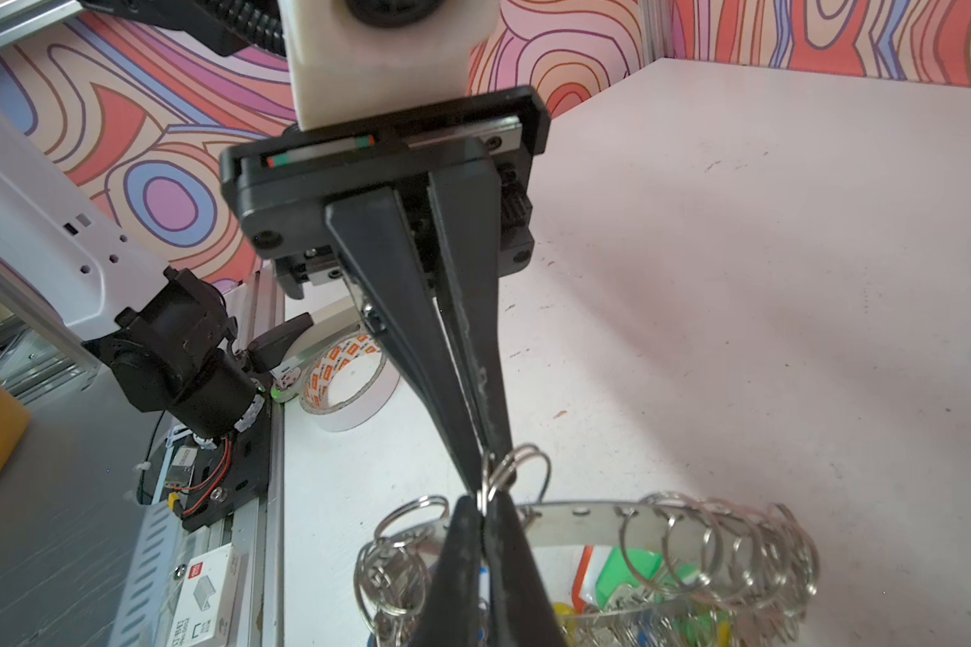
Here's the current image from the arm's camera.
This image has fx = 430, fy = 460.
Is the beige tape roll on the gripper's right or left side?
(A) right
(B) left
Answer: (B) left
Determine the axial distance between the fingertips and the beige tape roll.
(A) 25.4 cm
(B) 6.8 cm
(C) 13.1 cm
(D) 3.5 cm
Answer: (A) 25.4 cm
